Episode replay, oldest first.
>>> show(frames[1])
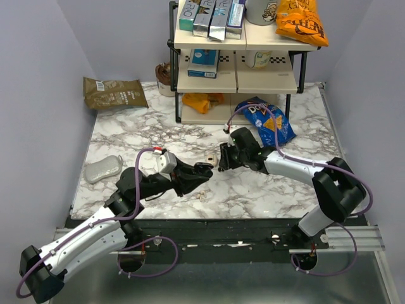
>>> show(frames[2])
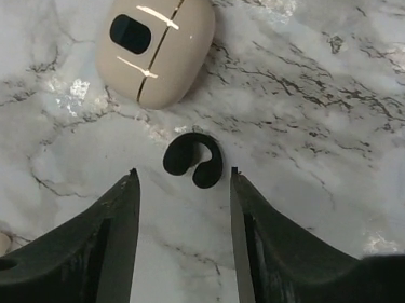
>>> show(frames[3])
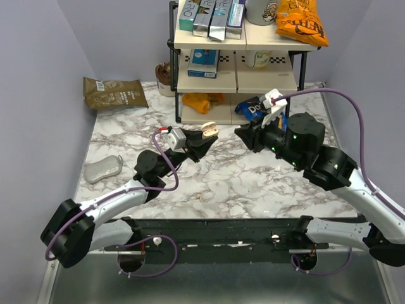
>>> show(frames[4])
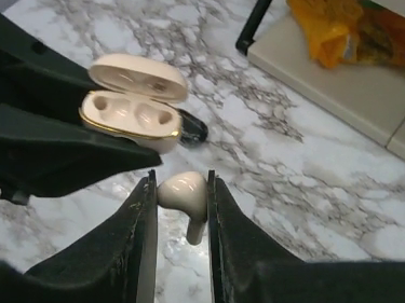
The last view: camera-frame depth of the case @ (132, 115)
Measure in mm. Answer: 220 millimeters
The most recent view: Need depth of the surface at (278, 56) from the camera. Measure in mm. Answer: 597 millimeters
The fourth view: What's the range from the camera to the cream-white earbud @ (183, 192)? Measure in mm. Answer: 130 millimeters
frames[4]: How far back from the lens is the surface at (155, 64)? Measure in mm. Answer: 215 millimeters
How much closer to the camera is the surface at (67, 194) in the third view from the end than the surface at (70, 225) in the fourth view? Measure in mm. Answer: 325 millimeters
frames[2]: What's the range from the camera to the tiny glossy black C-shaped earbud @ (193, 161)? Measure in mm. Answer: 196 millimeters
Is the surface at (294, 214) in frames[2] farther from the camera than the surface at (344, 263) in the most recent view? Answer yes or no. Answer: yes
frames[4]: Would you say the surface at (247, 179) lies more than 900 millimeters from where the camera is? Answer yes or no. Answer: no
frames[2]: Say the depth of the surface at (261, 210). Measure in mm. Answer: 109 millimeters
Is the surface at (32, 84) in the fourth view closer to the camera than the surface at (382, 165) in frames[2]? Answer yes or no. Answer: no
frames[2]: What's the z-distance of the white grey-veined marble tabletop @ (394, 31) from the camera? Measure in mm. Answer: 164 millimeters
